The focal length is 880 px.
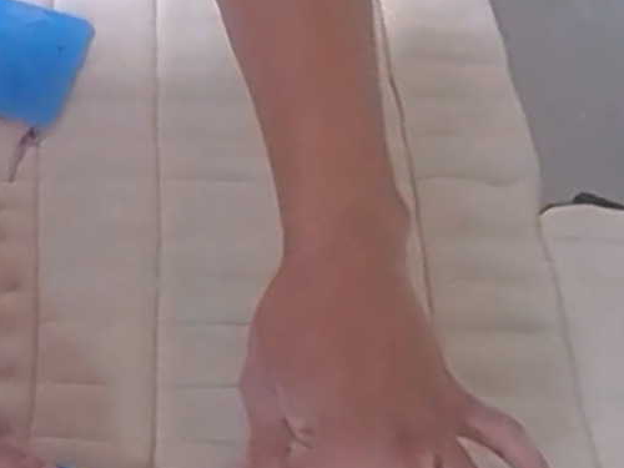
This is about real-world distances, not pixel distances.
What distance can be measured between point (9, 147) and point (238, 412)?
0.204m

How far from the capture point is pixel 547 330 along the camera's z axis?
49.5cm

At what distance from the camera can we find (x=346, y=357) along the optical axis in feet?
1.206

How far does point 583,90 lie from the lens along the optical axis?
0.604 meters

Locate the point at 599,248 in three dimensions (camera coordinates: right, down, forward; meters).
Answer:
(0.140, 0.008, 0.523)

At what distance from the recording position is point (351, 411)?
36.1 cm

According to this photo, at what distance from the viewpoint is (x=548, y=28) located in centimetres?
63.2

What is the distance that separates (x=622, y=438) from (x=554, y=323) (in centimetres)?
6.2

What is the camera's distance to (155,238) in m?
0.480

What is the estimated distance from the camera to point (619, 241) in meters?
0.528

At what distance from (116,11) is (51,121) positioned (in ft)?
0.306

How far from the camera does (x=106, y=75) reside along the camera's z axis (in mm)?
526

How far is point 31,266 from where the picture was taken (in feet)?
1.497

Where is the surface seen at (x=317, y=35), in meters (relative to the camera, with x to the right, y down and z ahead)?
(-0.001, -0.080, 0.371)

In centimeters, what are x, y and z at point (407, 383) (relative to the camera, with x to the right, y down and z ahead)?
(3.3, 5.9, 37.2)
